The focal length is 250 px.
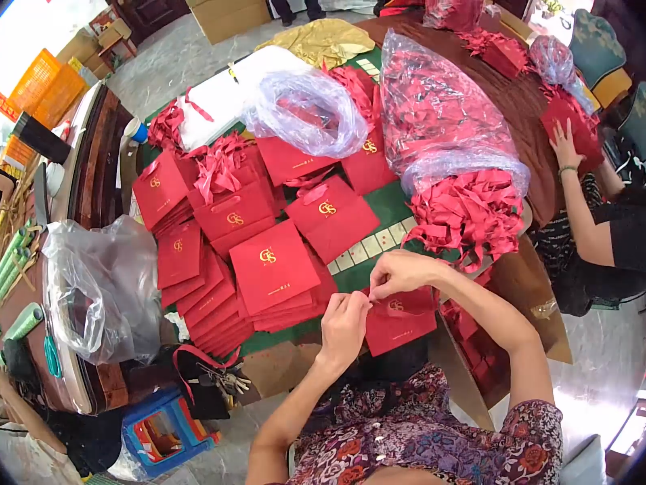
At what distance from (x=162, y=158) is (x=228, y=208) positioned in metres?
0.228

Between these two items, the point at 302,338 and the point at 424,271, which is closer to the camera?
the point at 424,271

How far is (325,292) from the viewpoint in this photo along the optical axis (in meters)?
0.455

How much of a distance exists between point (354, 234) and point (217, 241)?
0.900ft

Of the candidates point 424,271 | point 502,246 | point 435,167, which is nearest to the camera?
point 424,271

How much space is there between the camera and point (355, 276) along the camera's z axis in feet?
1.612

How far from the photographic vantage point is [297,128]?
0.425 m

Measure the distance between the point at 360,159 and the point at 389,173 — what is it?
0.070 meters

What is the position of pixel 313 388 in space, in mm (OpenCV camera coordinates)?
(-13, 230, 344)

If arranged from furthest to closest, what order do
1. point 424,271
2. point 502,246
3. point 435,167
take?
point 502,246 → point 435,167 → point 424,271

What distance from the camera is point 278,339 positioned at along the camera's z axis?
46.9 cm

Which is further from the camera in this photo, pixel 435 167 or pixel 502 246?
pixel 502 246

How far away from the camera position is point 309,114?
17.97 inches

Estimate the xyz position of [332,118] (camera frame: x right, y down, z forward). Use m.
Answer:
(0.021, -0.258, 0.477)

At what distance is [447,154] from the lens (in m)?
0.392

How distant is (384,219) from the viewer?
49.9cm

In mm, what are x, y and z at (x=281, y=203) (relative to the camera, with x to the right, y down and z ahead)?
(-90, -83, 530)

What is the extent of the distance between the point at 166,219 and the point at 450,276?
0.566 meters

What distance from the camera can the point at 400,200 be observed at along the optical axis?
1.617ft

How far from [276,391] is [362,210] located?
1.383 ft

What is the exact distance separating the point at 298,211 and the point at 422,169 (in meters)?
0.250

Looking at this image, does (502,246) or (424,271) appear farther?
(502,246)

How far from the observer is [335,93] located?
421mm
